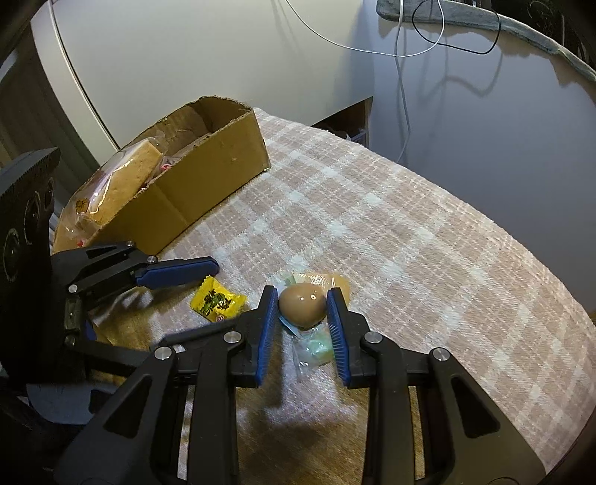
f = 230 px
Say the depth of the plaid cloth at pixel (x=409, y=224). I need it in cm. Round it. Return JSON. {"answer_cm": 15}
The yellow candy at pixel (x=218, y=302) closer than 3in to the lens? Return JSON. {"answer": false}
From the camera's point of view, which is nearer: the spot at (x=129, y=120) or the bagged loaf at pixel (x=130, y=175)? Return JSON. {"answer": "bagged loaf at pixel (x=130, y=175)"}
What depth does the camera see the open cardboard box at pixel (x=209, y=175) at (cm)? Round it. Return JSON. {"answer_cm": 18}
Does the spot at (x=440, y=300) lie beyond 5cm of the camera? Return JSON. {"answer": true}
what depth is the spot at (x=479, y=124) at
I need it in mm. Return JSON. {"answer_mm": 357}
